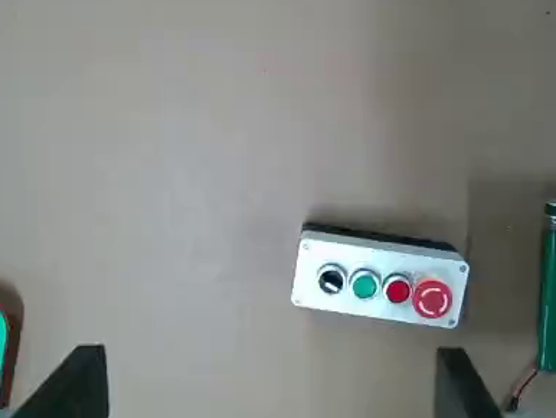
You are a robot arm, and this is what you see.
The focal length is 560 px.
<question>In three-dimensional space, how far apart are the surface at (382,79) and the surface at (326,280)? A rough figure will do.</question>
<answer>216mm.</answer>
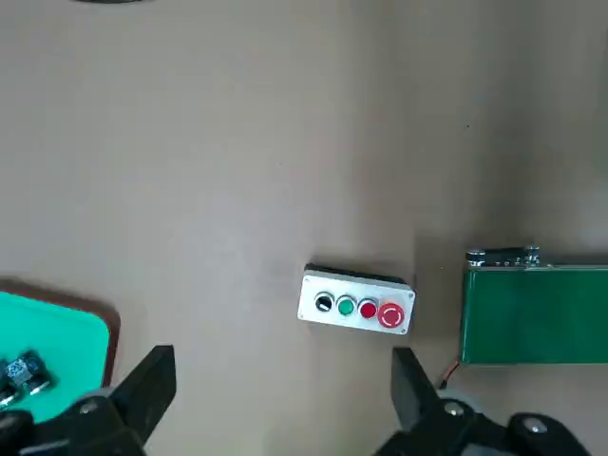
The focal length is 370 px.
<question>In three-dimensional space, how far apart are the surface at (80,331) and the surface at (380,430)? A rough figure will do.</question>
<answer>560mm.</answer>
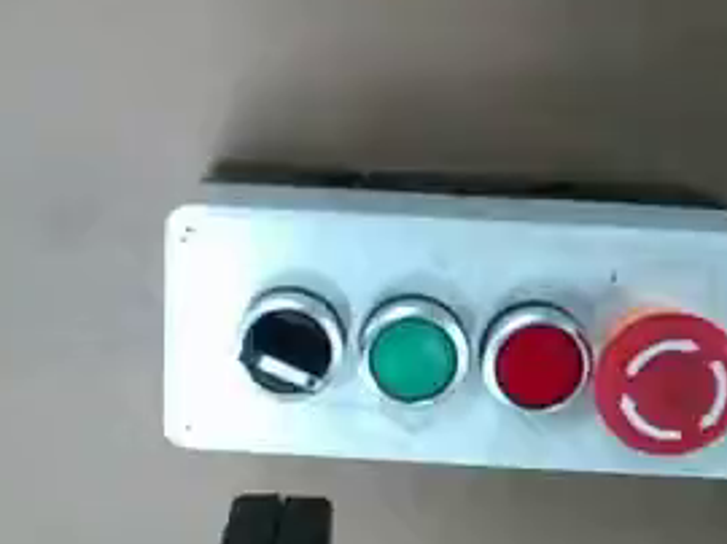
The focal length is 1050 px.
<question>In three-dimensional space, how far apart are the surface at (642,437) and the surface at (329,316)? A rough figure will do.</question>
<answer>86mm.</answer>
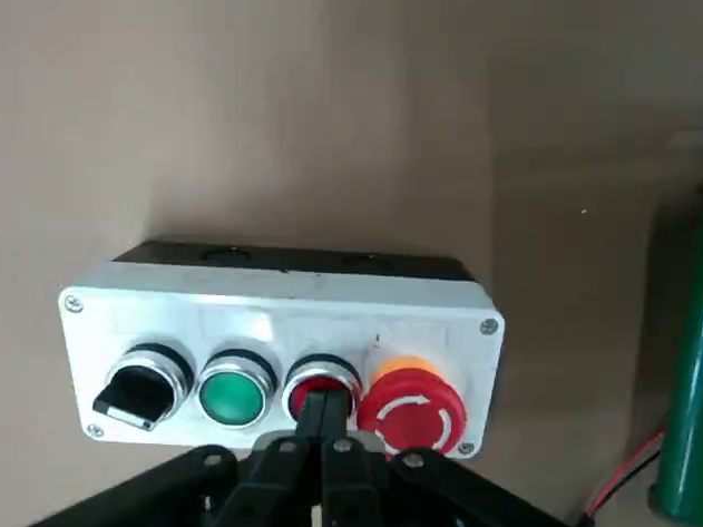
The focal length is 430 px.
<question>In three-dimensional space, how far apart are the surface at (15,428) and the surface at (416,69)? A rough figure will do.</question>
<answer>305mm.</answer>
